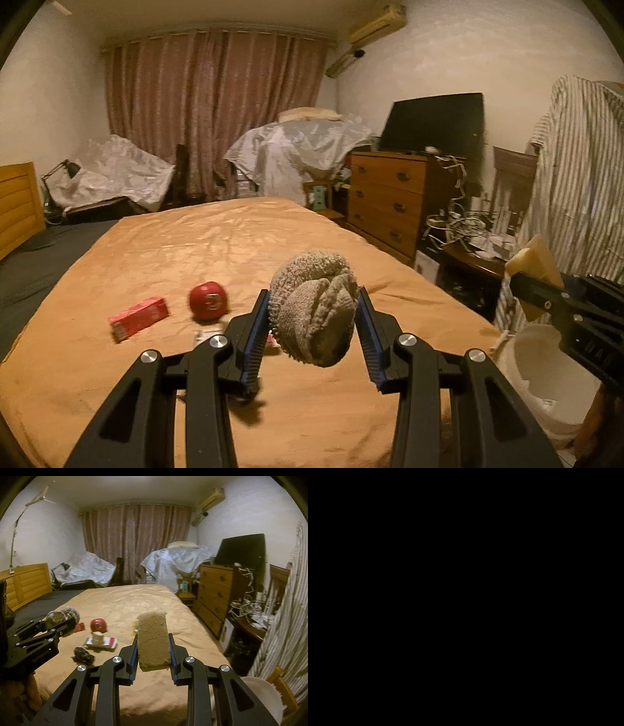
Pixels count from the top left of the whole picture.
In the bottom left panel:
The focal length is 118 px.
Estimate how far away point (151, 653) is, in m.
0.091
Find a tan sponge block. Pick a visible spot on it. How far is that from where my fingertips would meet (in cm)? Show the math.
Where the fingertips would meet: pixel (154, 639), depth ≈ 12.9 cm
Tan sponge block: pixel (153, 640), depth ≈ 9.8 cm
Forward = object depth - fingertip depth = 9.8 - 12.9 = -3.1 cm
Right of the fingertips ≈ -0.1 cm
Down from the fingertips ≈ -0.8 cm
Straight-line distance = sqrt(forward^2 + right^2 + down^2) = sqrt((-3.1)^2 + (-0.1)^2 + (-0.8)^2) = 3.2 cm
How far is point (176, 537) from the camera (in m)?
2.381
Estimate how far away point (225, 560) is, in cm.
130.2
